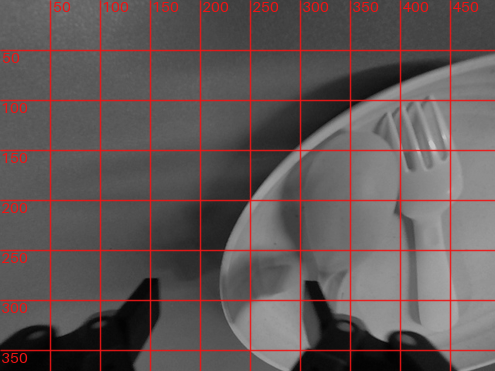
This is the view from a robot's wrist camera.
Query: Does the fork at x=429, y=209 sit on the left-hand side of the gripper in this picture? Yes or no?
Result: no
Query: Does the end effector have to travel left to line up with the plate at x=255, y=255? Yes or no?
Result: no
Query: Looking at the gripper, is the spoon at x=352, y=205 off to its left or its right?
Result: right
